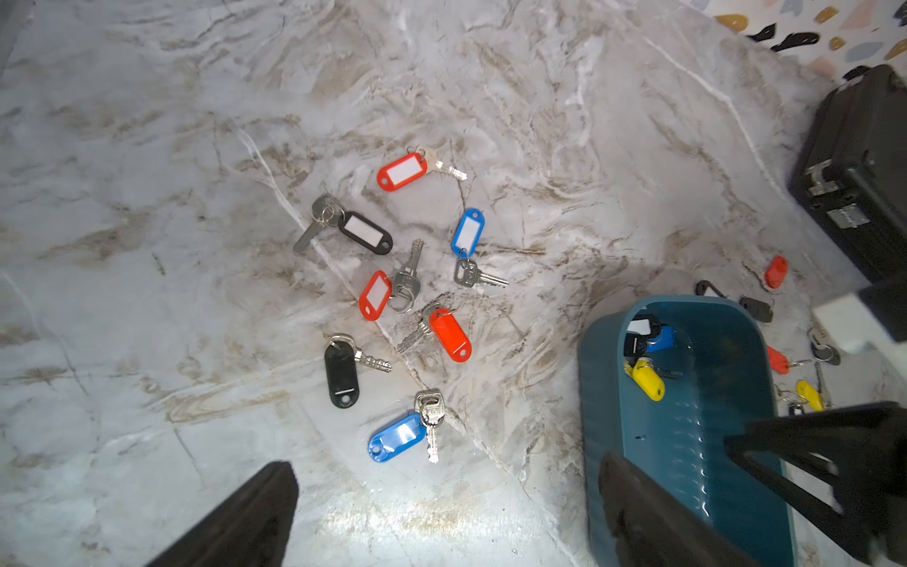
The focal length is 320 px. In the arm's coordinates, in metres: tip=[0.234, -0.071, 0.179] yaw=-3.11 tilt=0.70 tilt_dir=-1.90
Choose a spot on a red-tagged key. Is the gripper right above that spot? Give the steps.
Red-tagged key: pixel (376, 294)
Spot straight below the gripper: (389, 401)
Gap right in the image ≈ -0.015 m
Gap up in the image ≈ 0.077 m
Image right, in the arm's axes = (cos(yaw), sin(yaw)) = (cos(-3.11), sin(-3.11)) = (-1.000, -0.032)
Image up, in the arm's axes = (-sin(yaw), cos(yaw)) = (0.032, -1.000)
Move = gap right × image right + gap up × image up = -0.015 × (-1.000, -0.032) + 0.077 × (0.032, -1.000) = (0.017, -0.077) m
Target = tip + move = (0.234, -0.071) + (0.017, -0.077) = (0.251, -0.148) m
Length of the move = √(0.017² + (-0.077)²) = 0.079 m
Lined up (within 0.02 m)? 0.079 ≥ 0.02, so no
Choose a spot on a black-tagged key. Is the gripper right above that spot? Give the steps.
Black-tagged key: pixel (338, 355)
Spot straight below the gripper: (389, 401)
Gap right in the image ≈ -0.041 m
Gap up in the image ≈ 0.034 m
Image right, in the arm's axes = (cos(yaw), sin(yaw)) = (cos(-3.11), sin(-3.11)) = (-1.000, -0.032)
Image up, in the arm's axes = (-sin(yaw), cos(yaw)) = (0.032, -1.000)
Move = gap right × image right + gap up × image up = -0.041 × (-1.000, -0.032) + 0.034 × (0.032, -1.000) = (0.042, -0.033) m
Target = tip + move = (0.234, -0.071) + (0.042, -0.033) = (0.276, -0.104) m
Length of the move = √(0.042² + (-0.033)²) = 0.053 m
Lined up (within 0.02 m)? 0.053 ≥ 0.02, so no
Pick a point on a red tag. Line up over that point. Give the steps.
Red tag: pixel (398, 174)
Spot straight below the gripper: (389, 401)
Gap right in the image ≈ 0.002 m
Gap up in the image ≈ 0.183 m
Image right, in the arm's axes = (cos(yaw), sin(yaw)) = (cos(-3.11), sin(-3.11)) = (-1.000, -0.032)
Image up, in the arm's axes = (-sin(yaw), cos(yaw)) = (0.032, -1.000)
Move = gap right × image right + gap up × image up = 0.002 × (-1.000, -0.032) + 0.183 × (0.032, -1.000) = (0.004, -0.183) m
Target = tip + move = (0.234, -0.071) + (0.004, -0.183) = (0.238, -0.254) m
Length of the move = √(0.004² + (-0.183)²) = 0.183 m
Lined up before the move (within 0.02 m)? 0.183 ≥ 0.02, so no
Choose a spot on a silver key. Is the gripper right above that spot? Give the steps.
Silver key: pixel (467, 274)
Spot straight below the gripper: (389, 401)
Gap right in the image ≈ 0.067 m
Gap up in the image ≈ 0.101 m
Image right, in the arm's axes = (cos(yaw), sin(yaw)) = (cos(-3.11), sin(-3.11)) = (-1.000, -0.032)
Image up, in the arm's axes = (-sin(yaw), cos(yaw)) = (0.032, -1.000)
Move = gap right × image right + gap up × image up = 0.067 × (-1.000, -0.032) + 0.101 × (0.032, -1.000) = (-0.064, -0.103) m
Target = tip + move = (0.234, -0.071) + (-0.064, -0.103) = (0.170, -0.174) m
Length of the move = √((-0.064)² + (-0.103)²) = 0.121 m
Lined up (within 0.02 m)? 0.121 ≥ 0.02, so no
